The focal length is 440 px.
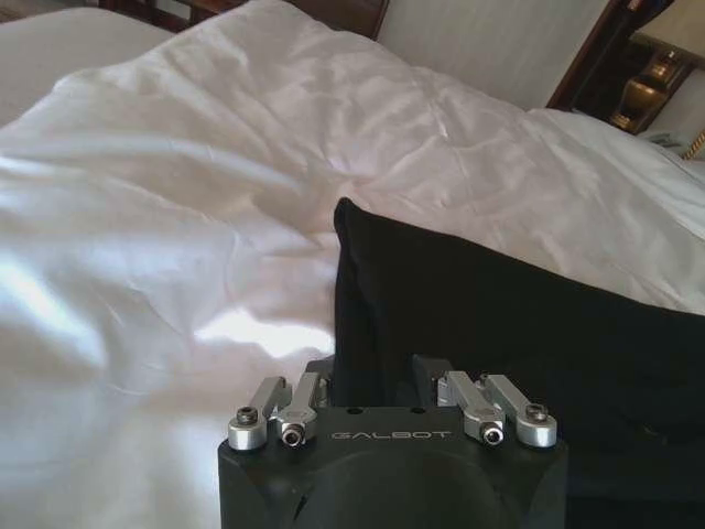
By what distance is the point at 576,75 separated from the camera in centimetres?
333.7

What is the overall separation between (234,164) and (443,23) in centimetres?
340.3

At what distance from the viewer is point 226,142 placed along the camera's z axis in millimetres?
407

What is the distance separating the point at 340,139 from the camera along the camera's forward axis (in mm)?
606

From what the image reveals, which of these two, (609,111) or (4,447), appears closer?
(4,447)

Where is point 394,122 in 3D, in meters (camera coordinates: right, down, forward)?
(0.069, -0.256, 0.750)

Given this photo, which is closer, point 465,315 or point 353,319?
point 353,319

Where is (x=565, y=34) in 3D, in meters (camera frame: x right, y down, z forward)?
(1.597, -1.795, 3.274)

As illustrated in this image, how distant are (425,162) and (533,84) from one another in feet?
11.185

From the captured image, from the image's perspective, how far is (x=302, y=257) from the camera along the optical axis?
33.0 cm

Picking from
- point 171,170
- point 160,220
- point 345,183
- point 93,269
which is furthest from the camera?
point 345,183

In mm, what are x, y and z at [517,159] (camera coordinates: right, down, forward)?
(320, -221, 857)

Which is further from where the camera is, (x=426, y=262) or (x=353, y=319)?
(x=426, y=262)

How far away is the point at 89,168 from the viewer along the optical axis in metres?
0.267

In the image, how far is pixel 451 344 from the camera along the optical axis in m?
0.319

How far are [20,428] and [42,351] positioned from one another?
3.6cm

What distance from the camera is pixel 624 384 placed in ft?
1.133

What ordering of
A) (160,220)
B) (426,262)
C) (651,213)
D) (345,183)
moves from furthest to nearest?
(651,213), (345,183), (426,262), (160,220)

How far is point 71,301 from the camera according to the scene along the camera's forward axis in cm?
21.2

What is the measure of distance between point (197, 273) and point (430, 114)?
73.0cm

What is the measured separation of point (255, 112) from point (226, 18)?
45.7 cm

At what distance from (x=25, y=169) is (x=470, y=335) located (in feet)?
1.019

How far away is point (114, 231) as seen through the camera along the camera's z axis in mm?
246
